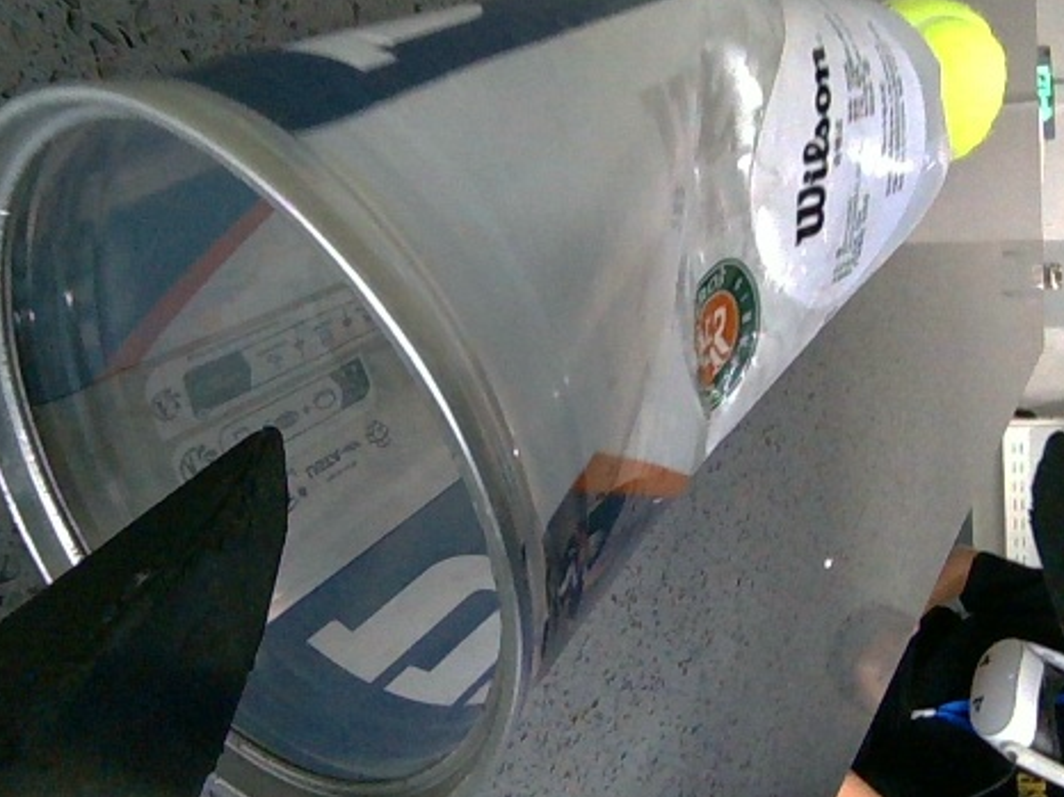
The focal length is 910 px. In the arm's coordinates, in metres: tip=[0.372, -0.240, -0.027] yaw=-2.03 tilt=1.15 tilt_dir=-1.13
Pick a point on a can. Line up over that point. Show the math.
Can: pixel (501, 252)
Going straight down, the gripper lands at: (630, 470)
Gap right in the picture: about -0.028 m
Gap up in the picture: about 0.018 m
Picture right, in the arm's axes = (cos(yaw), sin(yaw)) = (cos(-2.03), sin(-2.03)) = (-0.443, -0.896)
Picture up, in the arm's axes = (-sin(yaw), cos(yaw)) = (0.896, -0.443)
Move = gap right * picture right + gap up * picture up = -0.028 * (-0.443, -0.896) + 0.018 * (0.896, -0.443) = (0.029, 0.017) m
Target = tip + move = (0.372, -0.240) + (0.029, 0.017) = (0.401, -0.223) m
Distance to move = sqrt(0.029^2 + 0.017^2) = 0.034 m
Lined up to begin with (within 0.02 m)? 0.034 >= 0.02, so no
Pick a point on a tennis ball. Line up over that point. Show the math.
Tennis ball: pixel (966, 49)
Going straight down, the gripper lands at: (630, 470)
Gap right in the picture: about 0.230 m
Gap up in the picture: about 0.164 m
Picture right, in the arm's axes = (cos(yaw), sin(yaw)) = (cos(-2.03), sin(-2.03)) = (-0.443, -0.896)
Picture up, in the arm's axes = (-sin(yaw), cos(yaw)) = (0.896, -0.443)
Move = gap right * picture right + gap up * picture up = 0.230 * (-0.443, -0.896) + 0.164 * (0.896, -0.443) = (0.045, -0.279) m
Target = tip + move = (0.372, -0.240) + (0.045, -0.279) = (0.417, -0.519) m
Distance to move = sqrt(0.045^2 + (-0.279)^2) = 0.283 m
Lined up to begin with (within 0.02 m)? 0.283 >= 0.02, so no
